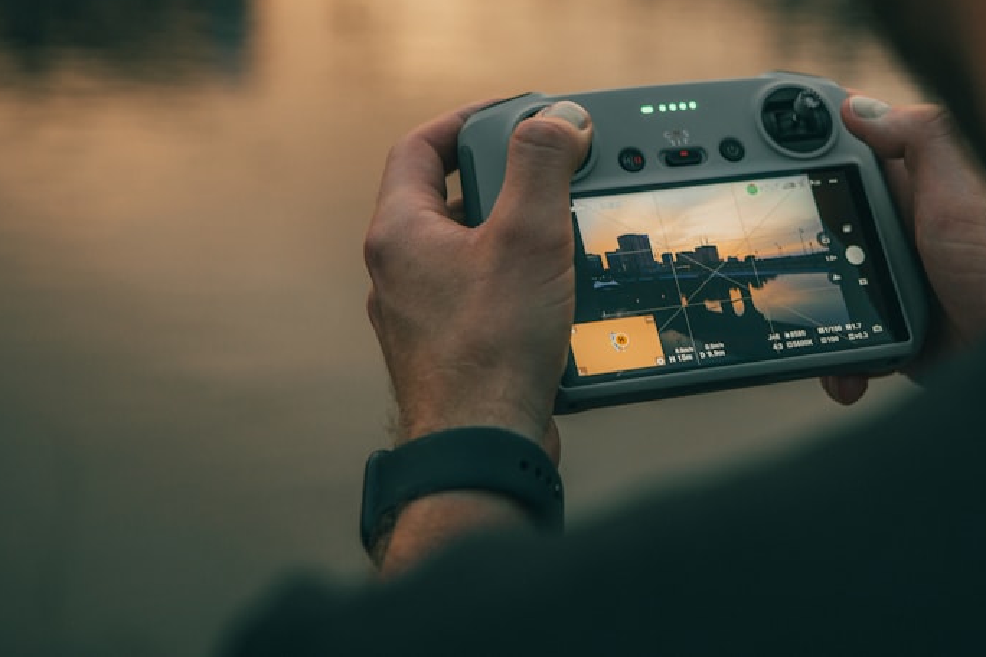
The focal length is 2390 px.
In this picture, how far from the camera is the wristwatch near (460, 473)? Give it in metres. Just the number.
0.697

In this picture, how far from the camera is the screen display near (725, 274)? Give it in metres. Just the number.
0.894

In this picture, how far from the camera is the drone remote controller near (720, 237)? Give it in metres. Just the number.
0.901

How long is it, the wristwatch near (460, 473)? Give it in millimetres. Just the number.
57

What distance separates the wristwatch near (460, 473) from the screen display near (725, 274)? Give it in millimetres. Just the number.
219

